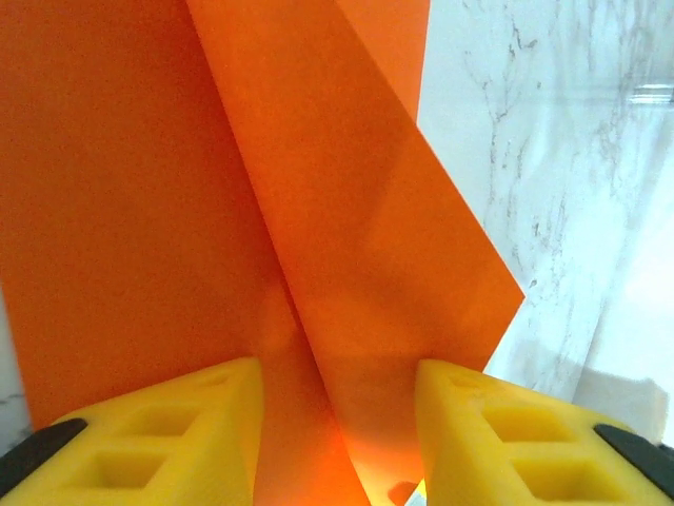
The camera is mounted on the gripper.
The distance from the camera to point (612, 141) is 354 millimeters.
Point (246, 164) appears at a camera distance of 80 millimeters.
The camera sees point (666, 297) at a depth of 589 millimeters.
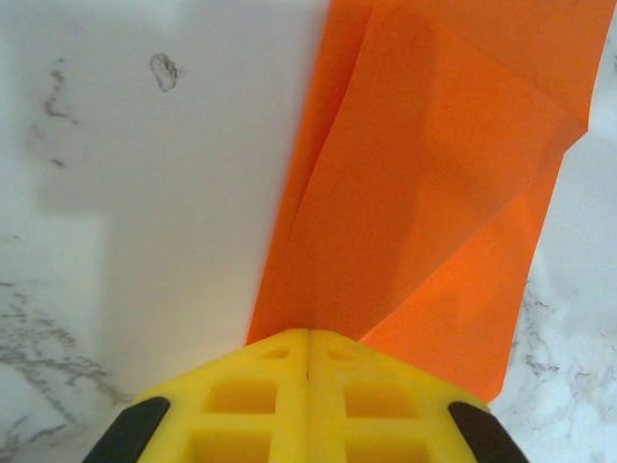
The distance from the camera to point (96, 422) is 73 millimeters.
Point (596, 149) appears at a camera distance of 147 millimeters.
The camera sees point (183, 105) at a depth of 68 millimeters.
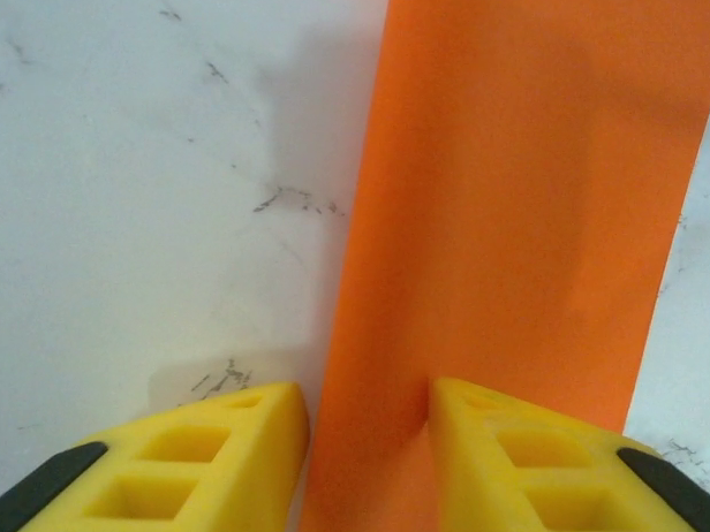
The distance from the camera to point (288, 104) is 78 millimeters.
Point (631, 76) appears at a camera distance of 100 millimeters.
The camera sees point (87, 372) at a depth of 76 millimeters.
